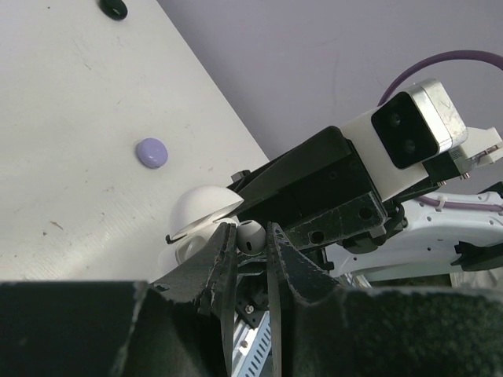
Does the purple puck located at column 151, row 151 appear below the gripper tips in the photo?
no

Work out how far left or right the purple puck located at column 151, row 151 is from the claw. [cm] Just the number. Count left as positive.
16.1

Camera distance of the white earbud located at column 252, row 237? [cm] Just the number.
14.3

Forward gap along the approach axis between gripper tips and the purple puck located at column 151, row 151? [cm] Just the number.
27.2

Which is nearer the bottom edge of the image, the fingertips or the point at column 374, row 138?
the fingertips

